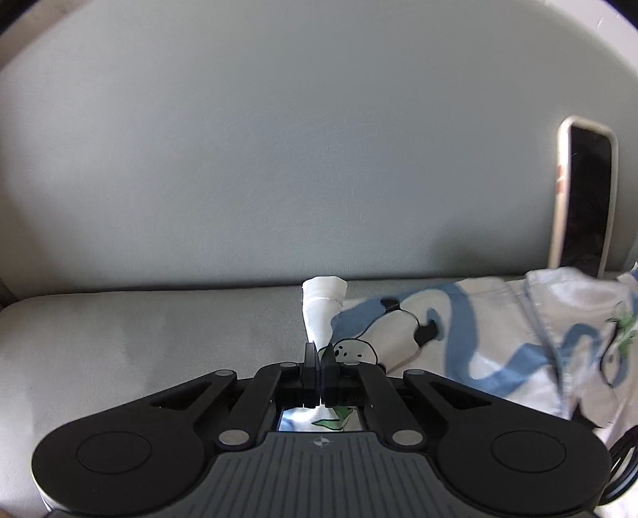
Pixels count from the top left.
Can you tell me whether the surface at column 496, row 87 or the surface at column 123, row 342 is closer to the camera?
surface at column 496, row 87
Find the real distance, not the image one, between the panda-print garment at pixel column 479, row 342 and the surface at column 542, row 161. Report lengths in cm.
15.6
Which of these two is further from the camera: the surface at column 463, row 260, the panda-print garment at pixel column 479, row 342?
surface at column 463, row 260
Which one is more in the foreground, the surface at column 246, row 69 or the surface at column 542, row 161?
surface at column 246, row 69
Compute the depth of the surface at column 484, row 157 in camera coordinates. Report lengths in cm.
17.9
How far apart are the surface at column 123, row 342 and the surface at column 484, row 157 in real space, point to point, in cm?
30.4
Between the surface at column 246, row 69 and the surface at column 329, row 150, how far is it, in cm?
7.9
